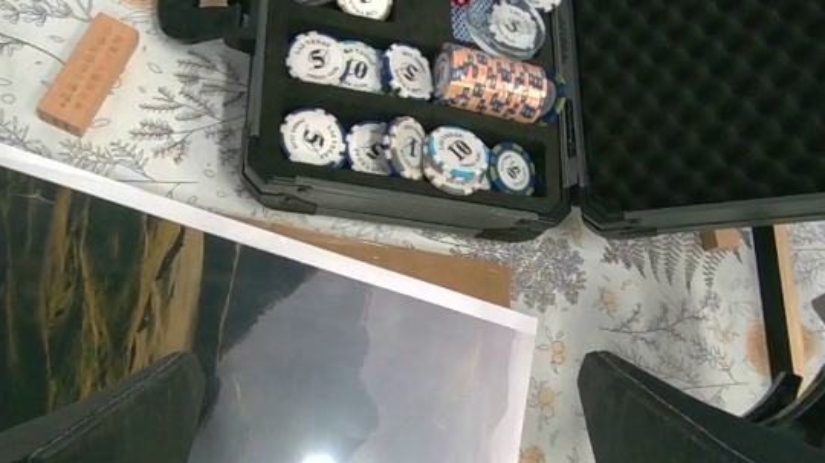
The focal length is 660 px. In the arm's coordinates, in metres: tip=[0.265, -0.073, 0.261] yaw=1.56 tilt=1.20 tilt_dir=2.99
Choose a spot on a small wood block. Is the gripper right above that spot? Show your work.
Small wood block: pixel (78, 92)
Spot straight below the gripper: (248, 430)
Gap right in the picture ~ -0.112 m
Gap up in the picture ~ 0.185 m
Picture right, in the arm's axes = (cos(yaw), sin(yaw)) = (cos(1.56), sin(1.56)) = (0.011, 1.000)
Picture up, in the arm's axes = (-sin(yaw), cos(yaw)) = (-1.000, 0.011)
Move = gap right * picture right + gap up * picture up = -0.112 * (0.011, 1.000) + 0.185 * (-1.000, 0.011) = (-0.186, -0.110) m
Goal = tip + move = (0.265, -0.073) + (-0.186, -0.110) = (0.079, -0.183) m
Length of the move = sqrt((-0.186)**2 + (-0.110)**2) = 0.216 m
Lined up (within 0.02 m)? 0.216 >= 0.02, so no
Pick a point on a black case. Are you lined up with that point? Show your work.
Black case: pixel (735, 48)
Spot straight below the gripper: (248, 430)
Gap right in the picture ~ 0.284 m
Gap up in the picture ~ 0.247 m
Picture right, in the arm's axes = (cos(yaw), sin(yaw)) = (cos(1.56), sin(1.56)) = (0.011, 1.000)
Picture up, in the arm's axes = (-sin(yaw), cos(yaw)) = (-1.000, 0.011)
Move = gap right * picture right + gap up * picture up = 0.284 * (0.011, 1.000) + 0.247 * (-1.000, 0.011) = (-0.244, 0.287) m
Goal = tip + move = (0.265, -0.073) + (-0.244, 0.287) = (0.021, 0.214) m
Length of the move = sqrt((-0.244)**2 + 0.287**2) = 0.377 m
Lined up (within 0.02 m)? 0.377 >= 0.02, so no
